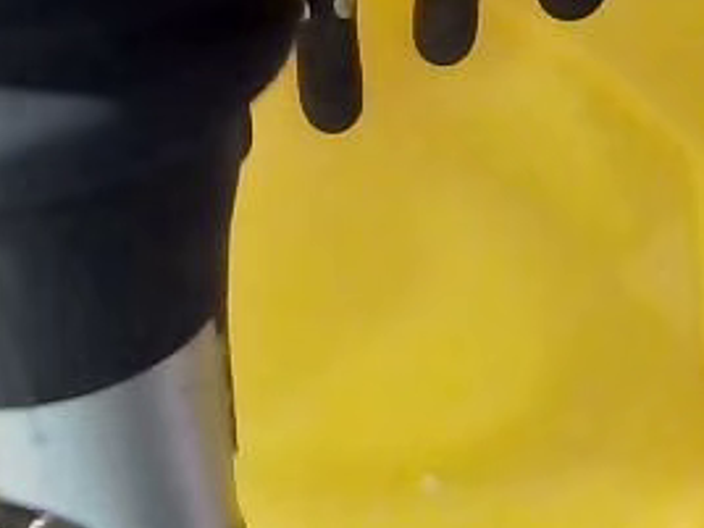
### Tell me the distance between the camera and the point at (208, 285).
0.063 m or so.

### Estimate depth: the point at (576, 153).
Somewhere near 0.189 m.

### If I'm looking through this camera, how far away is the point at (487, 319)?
0.205 m or so.

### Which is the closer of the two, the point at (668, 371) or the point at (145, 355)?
The point at (145, 355), it seems.

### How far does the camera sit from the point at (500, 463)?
Somewhere near 0.222 m.

